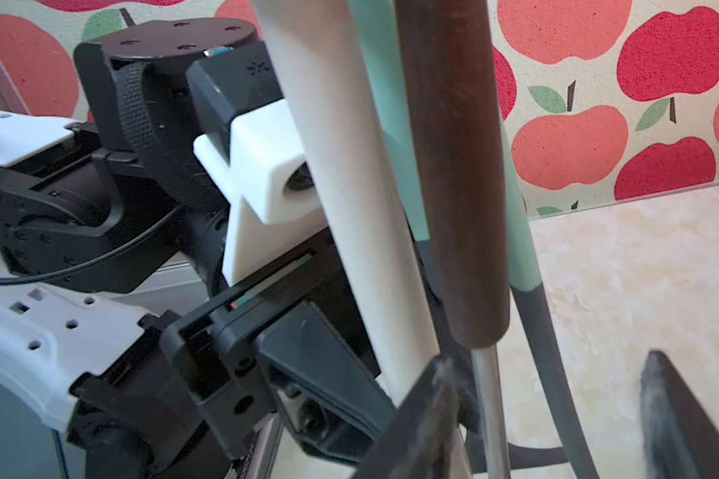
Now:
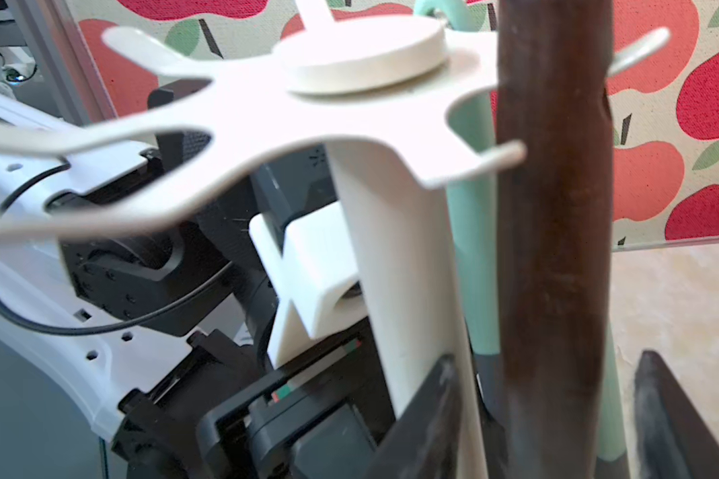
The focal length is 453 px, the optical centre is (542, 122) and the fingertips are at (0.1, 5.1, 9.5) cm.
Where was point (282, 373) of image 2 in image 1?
[239, 288]
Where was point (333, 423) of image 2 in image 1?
[292, 316]
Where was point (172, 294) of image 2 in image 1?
[114, 246]
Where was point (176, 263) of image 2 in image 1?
[116, 219]
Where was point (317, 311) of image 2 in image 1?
[267, 194]
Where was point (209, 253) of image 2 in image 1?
[151, 208]
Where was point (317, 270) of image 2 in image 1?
[264, 154]
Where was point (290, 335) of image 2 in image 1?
[244, 232]
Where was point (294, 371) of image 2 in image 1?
[250, 285]
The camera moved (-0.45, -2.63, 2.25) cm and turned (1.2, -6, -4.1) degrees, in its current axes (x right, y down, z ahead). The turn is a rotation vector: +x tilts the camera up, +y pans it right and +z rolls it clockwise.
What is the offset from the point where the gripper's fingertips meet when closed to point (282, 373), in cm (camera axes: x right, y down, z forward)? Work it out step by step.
Same point in image 1: (239, 288)
Lens distortion: small
Without the rotation = (239, 288) rotated by (-1.2, 6, 4.1) degrees = (291, 269)
Disparity in y = 269 − 373 = -104 px
Pixels from centre = 269 − 122 = 147 px
Depth = (focal length × move down − pixels from centre × move ahead) ÷ disparity = (453 × (-2.63) − 147 × 2.25) ÷ (-104) = (-1191.39 − 330.75) ÷ (-104) = -1522.14 ÷ (-104) = 14.6 cm
Right of the camera ≈ -8.4 cm
Down from the camera ≈ 7.6 cm
Offset = (right, down, depth) − fingertips = (-8.4, 7.6, 14.6) − (0.1, 5.1, 9.5) = (-8.5, 2.5, 5.1) cm
Would the fingertips close on that exact spot? no
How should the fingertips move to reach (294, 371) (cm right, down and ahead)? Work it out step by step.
Same point in image 1: (250, 285)
Lens distortion: small
Without the rotation = (250, 285) rotated by (-1.2, 6, 4.1) degrees = (301, 267)
Disparity in y = 267 − 371 = -104 px
Pixels from centre = 267 − 122 = 145 px
Depth = (focal length × move down − pixels from centre × move ahead) ÷ disparity = (453 × (-2.63) − 145 × 2.25) ÷ (-104) = (-1191.39 − 326.25) ÷ (-104) = -1517.64 ÷ (-104) = 14.6 cm
Right of the camera ≈ -8.0 cm
Down from the camera ≈ 7.5 cm
Offset = (right, down, depth) − fingertips = (-8.0, 7.5, 14.6) − (0.1, 5.1, 9.5) = (-8.1, 2.4, 5.1) cm
Would the fingertips close on that exact spot? no
